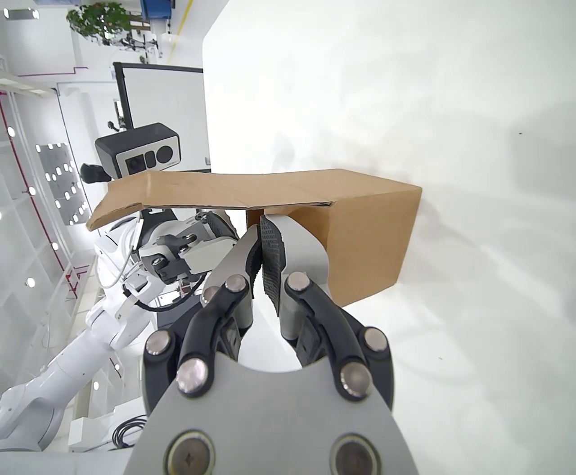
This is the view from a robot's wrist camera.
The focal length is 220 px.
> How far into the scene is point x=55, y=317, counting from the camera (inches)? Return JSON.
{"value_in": 184.1}
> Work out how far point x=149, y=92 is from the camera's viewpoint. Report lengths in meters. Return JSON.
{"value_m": 0.697}
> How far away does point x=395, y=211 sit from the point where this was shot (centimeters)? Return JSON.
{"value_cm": 13.2}
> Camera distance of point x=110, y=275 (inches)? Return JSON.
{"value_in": 11.1}
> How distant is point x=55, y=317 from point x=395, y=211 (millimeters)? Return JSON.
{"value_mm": 7285}
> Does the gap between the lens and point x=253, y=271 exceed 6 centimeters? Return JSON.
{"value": true}
